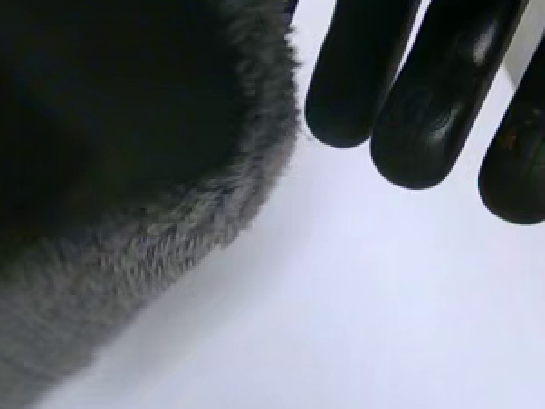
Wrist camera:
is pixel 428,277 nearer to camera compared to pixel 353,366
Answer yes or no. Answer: No
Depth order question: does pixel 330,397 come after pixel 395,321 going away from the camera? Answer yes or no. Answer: No
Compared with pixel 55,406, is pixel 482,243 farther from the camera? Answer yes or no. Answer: Yes
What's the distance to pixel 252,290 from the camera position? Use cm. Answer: 29.9cm
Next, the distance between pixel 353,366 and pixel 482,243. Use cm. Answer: 17.6cm
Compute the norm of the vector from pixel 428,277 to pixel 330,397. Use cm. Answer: 11.7cm
